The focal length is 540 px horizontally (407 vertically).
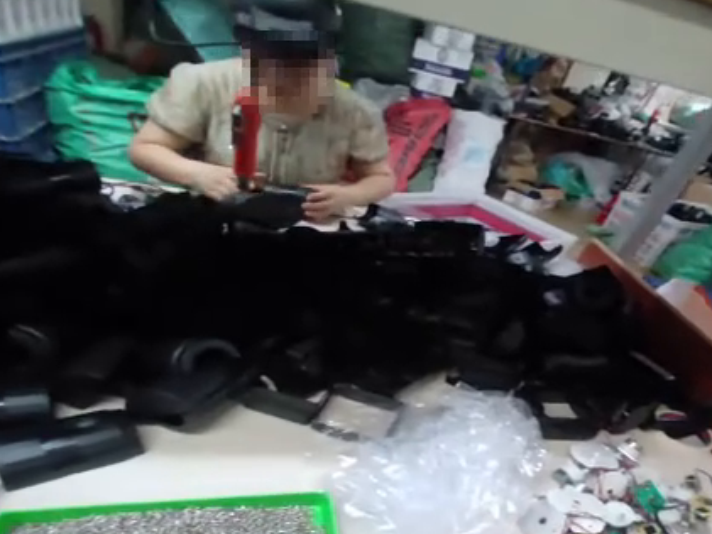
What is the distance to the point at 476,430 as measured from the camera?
48.2cm

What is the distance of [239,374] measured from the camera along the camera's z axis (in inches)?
22.77

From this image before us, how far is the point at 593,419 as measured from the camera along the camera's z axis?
636mm

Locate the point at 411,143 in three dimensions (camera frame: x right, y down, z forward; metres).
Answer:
(0.388, -1.023, 3.803)

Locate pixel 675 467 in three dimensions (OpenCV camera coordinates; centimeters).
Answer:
(40.3, 32.9, 58.0)

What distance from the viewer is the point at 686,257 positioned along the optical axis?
3.29 meters

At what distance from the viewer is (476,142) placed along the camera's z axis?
394.4cm

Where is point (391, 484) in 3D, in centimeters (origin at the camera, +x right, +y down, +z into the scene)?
(3.1, 27.1, 46.5)

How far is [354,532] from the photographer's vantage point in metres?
0.42

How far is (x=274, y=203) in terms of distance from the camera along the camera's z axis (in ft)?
4.08

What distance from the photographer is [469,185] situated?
383.2 cm

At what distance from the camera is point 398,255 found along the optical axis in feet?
2.82
